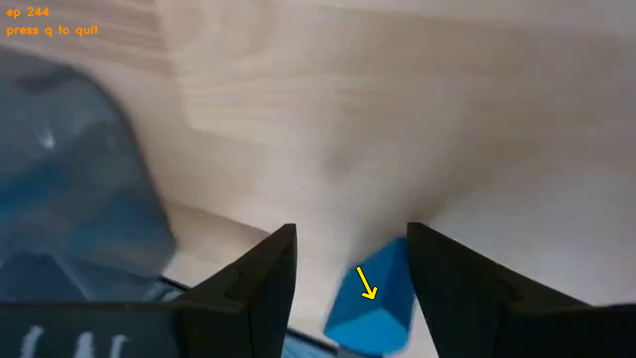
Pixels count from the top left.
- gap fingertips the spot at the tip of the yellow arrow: 2 cm
